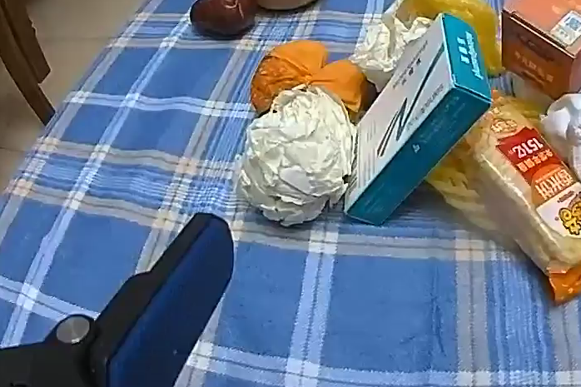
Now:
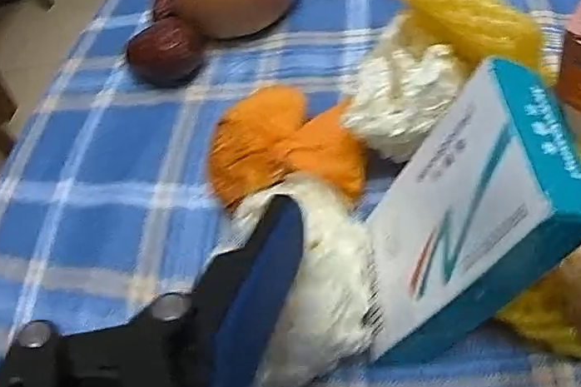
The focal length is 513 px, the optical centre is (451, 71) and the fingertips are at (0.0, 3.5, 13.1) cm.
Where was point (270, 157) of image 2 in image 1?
[298, 84]
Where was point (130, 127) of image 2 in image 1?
[190, 62]
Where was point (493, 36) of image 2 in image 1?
[459, 10]
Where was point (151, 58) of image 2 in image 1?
[214, 15]
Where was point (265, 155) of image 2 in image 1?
[294, 82]
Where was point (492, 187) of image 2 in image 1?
[428, 80]
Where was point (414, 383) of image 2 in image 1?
[371, 236]
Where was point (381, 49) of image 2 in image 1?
[385, 19]
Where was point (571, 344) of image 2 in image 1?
[482, 219]
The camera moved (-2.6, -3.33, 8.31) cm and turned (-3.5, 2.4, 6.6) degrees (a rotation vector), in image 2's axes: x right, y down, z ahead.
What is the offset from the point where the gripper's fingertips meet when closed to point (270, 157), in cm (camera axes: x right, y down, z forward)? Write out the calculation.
In image 1: (298, 84)
Lens distortion: small
Without the rotation = (298, 84) rotated by (3.5, -2.4, -6.6) degrees = (275, 72)
Disparity in y = 72 − 157 = -85 px
Pixels from centre = 72 − 71 = 1 px
Depth = (focal length × move down − pixels from centre × move ahead) ÷ disparity = (513 × (-3.33) − 1 × 8.31) ÷ (-85) = (-1708.29 − 8.31) ÷ (-85) = -1716.6 ÷ (-85) = 20.2 cm
Right of the camera ≈ -7.5 cm
Down from the camera ≈ 3.6 cm
From the fingertips = (right, down, depth) − fingertips = (-7.5, 3.6, 20.2) − (0.0, 3.5, 13.1) = (-7.5, 0.1, 7.1) cm
Between the fingers? no
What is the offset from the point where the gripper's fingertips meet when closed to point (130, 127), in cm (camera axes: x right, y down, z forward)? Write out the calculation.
In image 1: (190, 62)
Lens distortion: too large to triangulate
Estimated depth ≈ 22.6 cm
Right of the camera ≈ -16.6 cm
Down from the camera ≈ 2.9 cm
From the fingertips = (right, down, depth) − fingertips = (-16.6, 2.9, 22.6) − (0.0, 3.5, 13.1) = (-16.6, -0.6, 9.5) cm
Between the fingers? no
